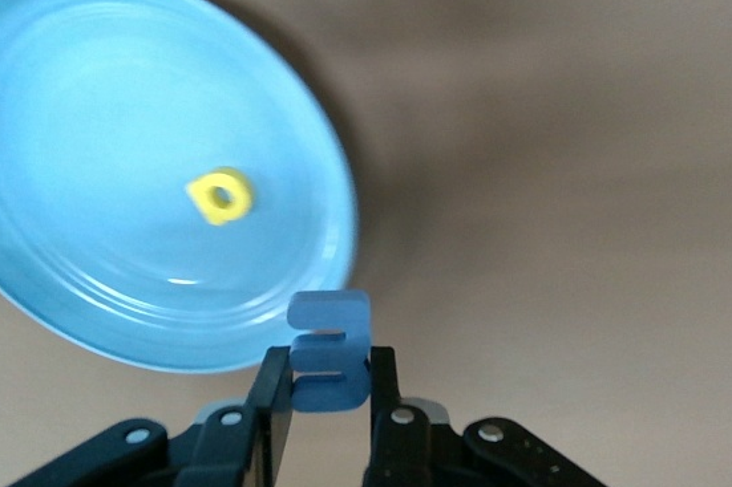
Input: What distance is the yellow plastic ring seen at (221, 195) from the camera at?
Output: 9.2 inches
